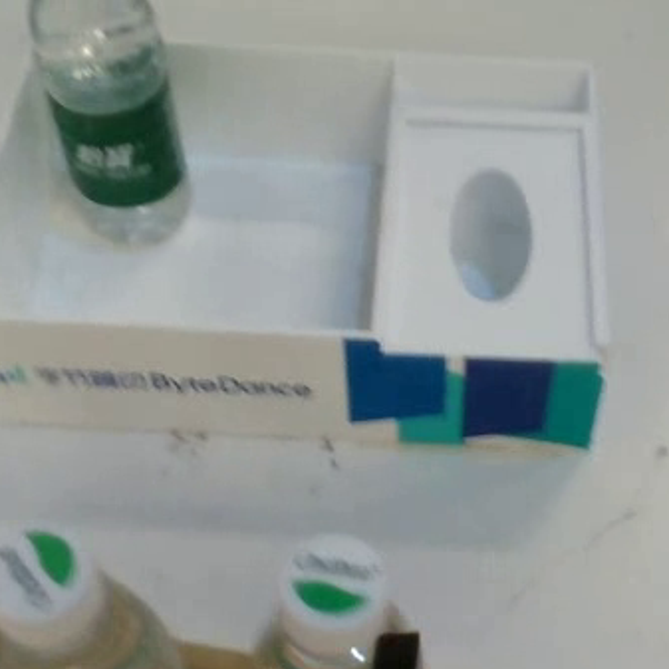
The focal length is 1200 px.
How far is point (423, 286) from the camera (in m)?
0.558
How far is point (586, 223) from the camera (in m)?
0.582
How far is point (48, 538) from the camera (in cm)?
34.2
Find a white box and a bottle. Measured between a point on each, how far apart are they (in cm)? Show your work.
White box: pixel (380, 272), depth ≈ 55.7 cm
Bottle: pixel (98, 44), depth ≈ 55.7 cm
Gap in the image plane ≈ 16.6 cm
Depth gap = 55.7 - 55.7 = 0.0 cm
Distance = sqrt(gap in the image plane^2 + depth gap^2) = sqrt(16.6^2 + 0.0^2) = 16.6 cm
